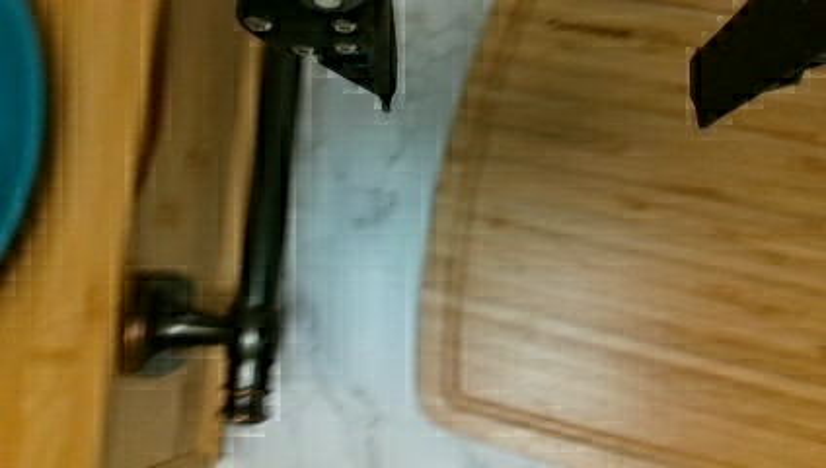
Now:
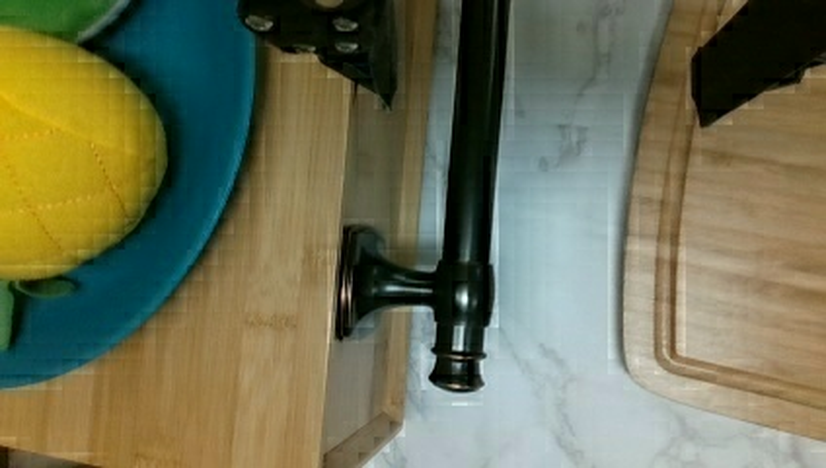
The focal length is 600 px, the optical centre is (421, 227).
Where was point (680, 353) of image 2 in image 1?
[464, 392]
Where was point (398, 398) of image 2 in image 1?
[212, 442]
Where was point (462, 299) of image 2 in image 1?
[250, 339]
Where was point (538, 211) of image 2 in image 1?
[353, 266]
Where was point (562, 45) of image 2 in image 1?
[377, 123]
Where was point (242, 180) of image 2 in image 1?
[41, 226]
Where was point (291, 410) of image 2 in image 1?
[67, 438]
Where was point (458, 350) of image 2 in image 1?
[243, 386]
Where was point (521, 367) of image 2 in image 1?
[332, 410]
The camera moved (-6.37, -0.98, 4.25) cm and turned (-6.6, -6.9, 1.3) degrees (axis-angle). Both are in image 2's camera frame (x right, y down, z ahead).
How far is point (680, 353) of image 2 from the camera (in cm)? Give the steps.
Match in image 1: (464, 392)
Lens distortion: small
Corrected for the turn = (464, 392) rotated by (6.6, 6.9, -1.3) degrees = (539, 320)
Parallax in x = 539 - 680 = -141 px
Pixels from centre = 539 - 421 = 118 px
Depth = (focal length · move right - pixels from centre · move ahead) / parallax = (600 · (-6.37) - 118 · 4.25) / (-141) = (-3822 - 501.5) / (-141) = -4323.5 / (-141) = 30.7 cm
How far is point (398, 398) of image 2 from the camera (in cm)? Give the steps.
Match in image 1: (212, 442)
Lens distortion: small
Corrected for the turn = (212, 442) rotated by (6.6, 6.9, -1.3) degrees = (299, 365)
Parallax in x = 299 - 398 = -99 px
Pixels from centre = 299 - 421 = -122 px
Depth = (focal length · move right - pixels from centre · move ahead) / parallax = (600 · (-6.37) - (-122) · 4.25) / (-99) = (-3822 - (-518.5)) / (-99) = -3303.5 / (-99) = 33.4 cm
